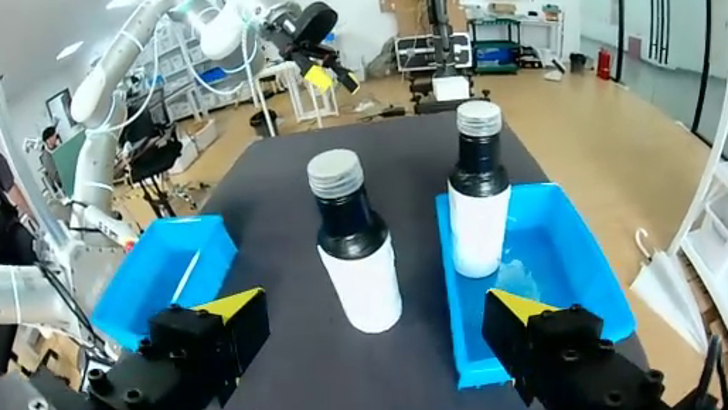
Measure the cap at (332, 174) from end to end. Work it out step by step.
Real span: about 3.9 cm
Opposite edges: (309, 182), (360, 165)
Span in the image = sqrt((360 - 309)^2 + (182 - 165)^2) = 54 px
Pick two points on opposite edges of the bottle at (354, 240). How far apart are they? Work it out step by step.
Real span: about 6.2 cm
Opposite edges: (319, 256), (387, 227)
Span in the image = sqrt((387 - 319)^2 + (256 - 227)^2) = 74 px
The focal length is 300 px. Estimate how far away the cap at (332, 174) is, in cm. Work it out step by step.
Distance = focal length * real span / span in the image = 300 * 3.9 / 54 = 21.7 cm
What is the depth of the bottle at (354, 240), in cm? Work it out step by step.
Distance = focal length * real span / span in the image = 300 * 6.2 / 74 = 25.1 cm
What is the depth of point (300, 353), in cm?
28.6
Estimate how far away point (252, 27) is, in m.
0.470
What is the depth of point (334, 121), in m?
2.883
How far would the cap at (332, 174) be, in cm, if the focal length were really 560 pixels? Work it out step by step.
Distance = focal length * real span / span in the image = 560 * 3.9 / 54 = 40.4 cm
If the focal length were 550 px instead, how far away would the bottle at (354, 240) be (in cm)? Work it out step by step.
Distance = focal length * real span / span in the image = 550 * 6.2 / 74 = 46.1 cm
